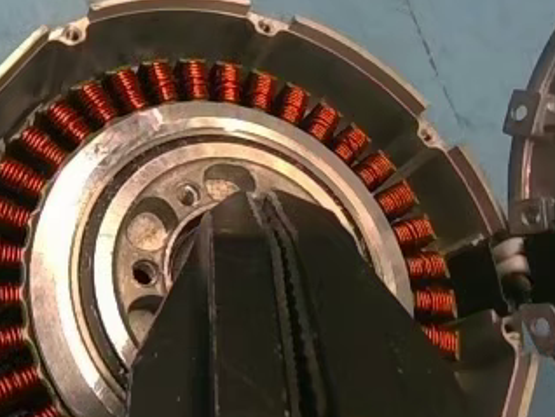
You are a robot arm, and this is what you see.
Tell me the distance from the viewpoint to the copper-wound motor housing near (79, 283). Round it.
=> Depth: 10 cm.
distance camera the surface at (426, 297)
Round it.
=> 12 cm or so.
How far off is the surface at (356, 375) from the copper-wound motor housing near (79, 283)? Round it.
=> My estimate is 5 cm.
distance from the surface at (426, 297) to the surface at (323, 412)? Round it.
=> Around 6 cm, point to point.
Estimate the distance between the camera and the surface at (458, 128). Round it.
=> Approximately 18 cm.
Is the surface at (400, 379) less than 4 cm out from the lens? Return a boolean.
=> False
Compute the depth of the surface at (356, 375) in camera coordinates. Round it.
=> The camera is 6 cm from the surface at (356, 375).
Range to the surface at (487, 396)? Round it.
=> Somewhere near 12 cm.
